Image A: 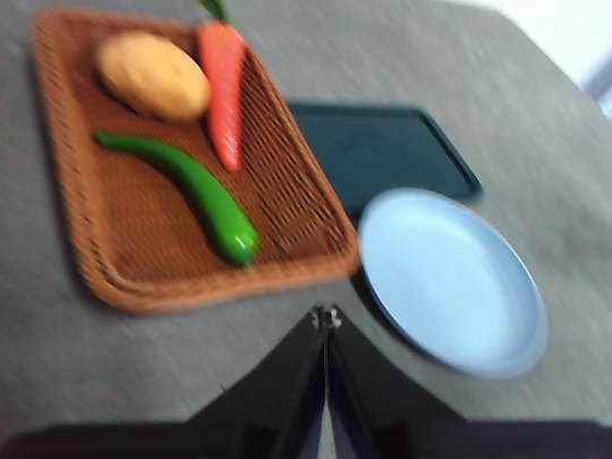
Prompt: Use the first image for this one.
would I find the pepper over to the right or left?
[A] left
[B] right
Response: A

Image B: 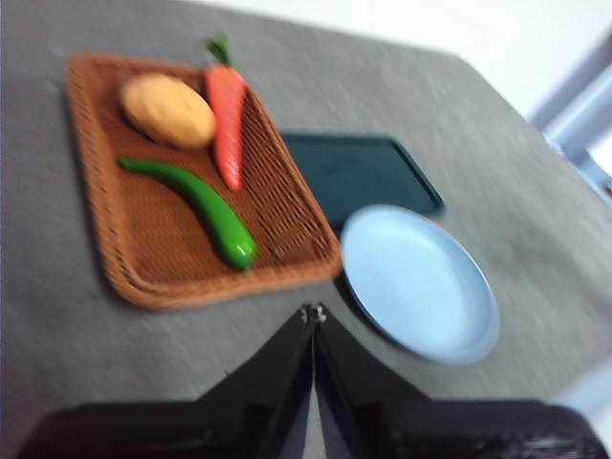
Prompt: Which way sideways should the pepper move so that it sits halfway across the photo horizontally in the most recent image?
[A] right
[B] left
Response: A

